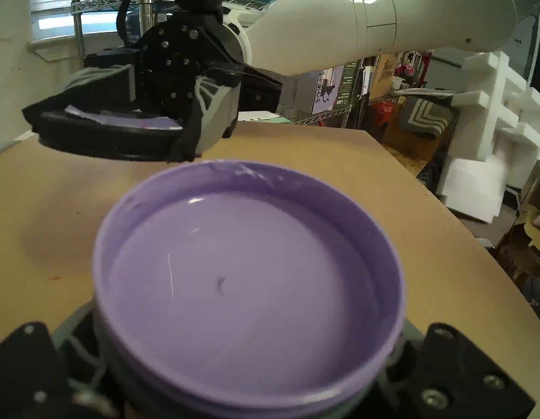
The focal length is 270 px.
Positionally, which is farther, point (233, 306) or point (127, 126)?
point (127, 126)

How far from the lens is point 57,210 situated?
16.8 centimetres

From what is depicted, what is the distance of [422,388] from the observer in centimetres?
5.2

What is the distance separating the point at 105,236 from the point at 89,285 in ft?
0.268

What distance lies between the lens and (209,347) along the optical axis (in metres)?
0.061

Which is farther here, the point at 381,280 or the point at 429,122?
the point at 429,122

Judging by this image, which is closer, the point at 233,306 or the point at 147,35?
the point at 233,306

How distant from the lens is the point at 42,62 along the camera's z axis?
0.649 meters

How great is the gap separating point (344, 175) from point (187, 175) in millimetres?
219

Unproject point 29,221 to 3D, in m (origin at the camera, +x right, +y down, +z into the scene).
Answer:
(-0.166, 0.008, 0.153)

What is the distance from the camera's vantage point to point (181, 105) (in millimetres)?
195

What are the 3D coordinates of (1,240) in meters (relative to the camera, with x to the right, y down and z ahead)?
(-0.172, 0.019, 0.133)

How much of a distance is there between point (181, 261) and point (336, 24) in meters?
0.304

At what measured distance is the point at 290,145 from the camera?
1.088ft

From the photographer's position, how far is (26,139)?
10.16 inches

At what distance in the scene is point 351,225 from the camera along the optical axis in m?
0.091

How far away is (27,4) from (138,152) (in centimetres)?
96.5

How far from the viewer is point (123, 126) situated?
0.351 ft

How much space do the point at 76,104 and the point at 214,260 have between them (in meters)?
0.125

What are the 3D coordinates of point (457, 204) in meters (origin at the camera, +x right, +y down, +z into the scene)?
(1.354, -0.043, 1.877)

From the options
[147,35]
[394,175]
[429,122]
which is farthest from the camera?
[429,122]

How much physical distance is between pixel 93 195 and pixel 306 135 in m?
0.282

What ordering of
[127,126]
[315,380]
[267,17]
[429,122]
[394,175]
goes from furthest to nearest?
1. [429,122]
2. [394,175]
3. [267,17]
4. [127,126]
5. [315,380]
